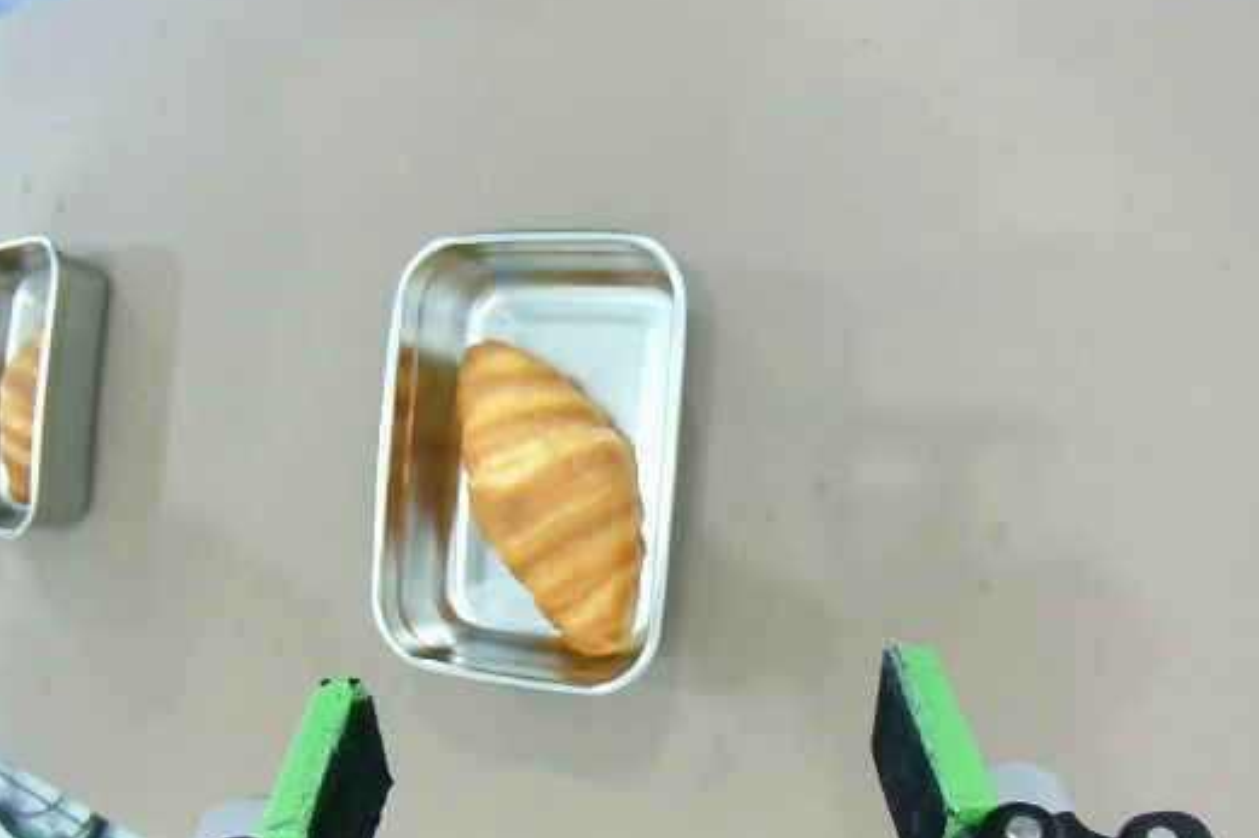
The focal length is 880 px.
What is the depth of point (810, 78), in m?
0.365
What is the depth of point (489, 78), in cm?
41.1
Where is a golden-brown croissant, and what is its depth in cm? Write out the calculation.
Location: (549, 464)
Edge pixels: (535, 357), (571, 645)
Span in the image = sqrt((571 - 535)^2 + (645 - 357)^2) = 290 px
Actual span ≈ 12.3 cm
Depth = focal length * actual span / span in the image = 880 * 12.3 / 290 = 37.3 cm
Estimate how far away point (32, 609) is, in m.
0.507
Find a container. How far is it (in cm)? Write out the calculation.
Location: (593, 305)
Edge pixels: (510, 682), (543, 232)
Span in the image = sqrt((543 - 510)^2 + (682 - 232)^2) = 451 px
Actual span ≈ 19.0 cm
Depth = focal length * actual span / span in the image = 880 * 19.0 / 451 = 37.1 cm
